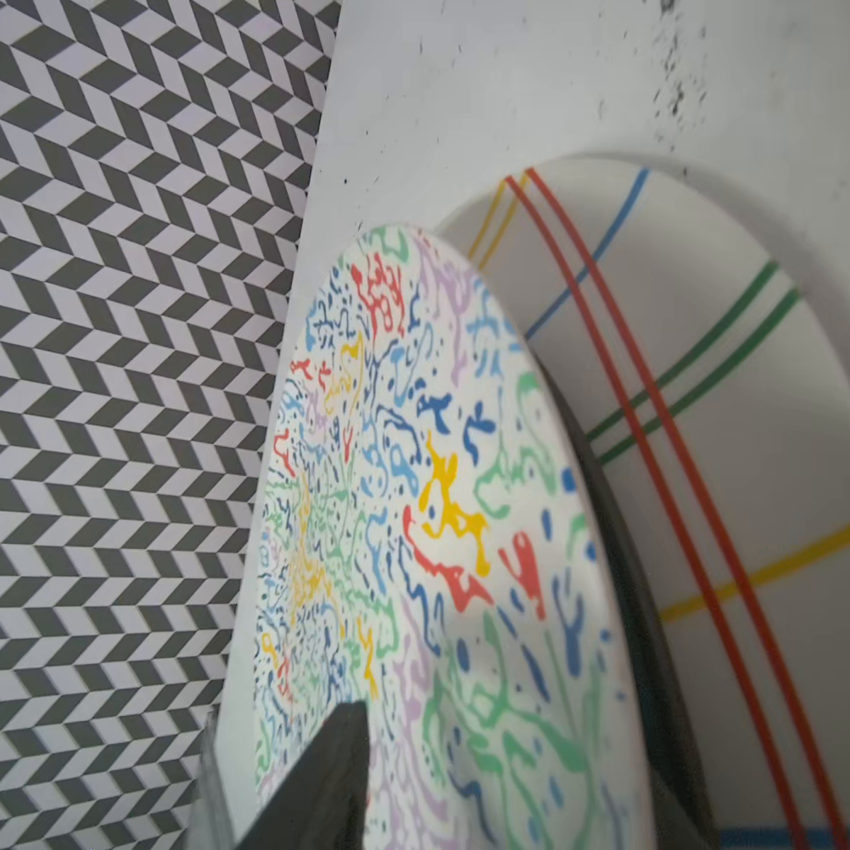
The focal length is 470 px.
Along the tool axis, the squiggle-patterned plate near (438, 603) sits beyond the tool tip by 2 centimeters.
